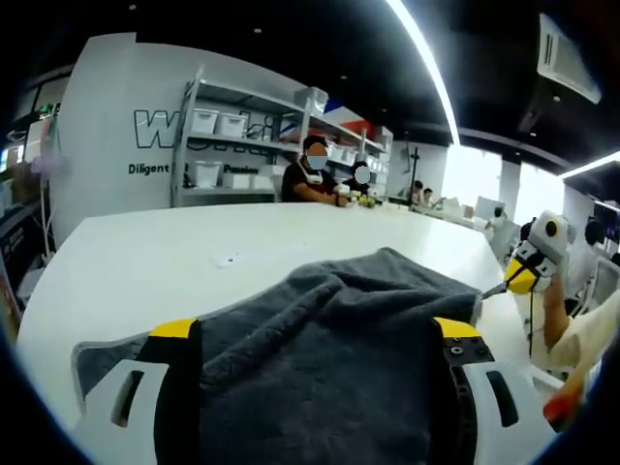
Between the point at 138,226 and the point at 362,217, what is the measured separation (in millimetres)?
1063

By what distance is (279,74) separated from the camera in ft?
8.404

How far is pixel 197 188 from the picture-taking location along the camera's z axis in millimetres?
1780

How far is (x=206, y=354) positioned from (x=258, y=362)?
0.055 m

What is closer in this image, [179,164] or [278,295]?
[278,295]

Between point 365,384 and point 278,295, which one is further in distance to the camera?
point 278,295

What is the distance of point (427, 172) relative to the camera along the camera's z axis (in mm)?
5504

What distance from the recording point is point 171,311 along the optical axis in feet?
0.702

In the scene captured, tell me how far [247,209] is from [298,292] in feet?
2.268

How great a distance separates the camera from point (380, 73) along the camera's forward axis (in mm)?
2511

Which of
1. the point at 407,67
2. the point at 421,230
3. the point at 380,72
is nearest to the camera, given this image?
the point at 421,230

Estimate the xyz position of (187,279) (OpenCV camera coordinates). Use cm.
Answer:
(-21.6, 8.1, 29.8)

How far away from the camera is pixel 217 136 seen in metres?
1.703

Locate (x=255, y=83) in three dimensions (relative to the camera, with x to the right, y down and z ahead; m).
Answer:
(-0.856, -2.165, 2.341)

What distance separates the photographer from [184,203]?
2.159 metres

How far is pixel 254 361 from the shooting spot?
0.540ft

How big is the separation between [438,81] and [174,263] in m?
3.241

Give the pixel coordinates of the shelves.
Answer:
[233,145]
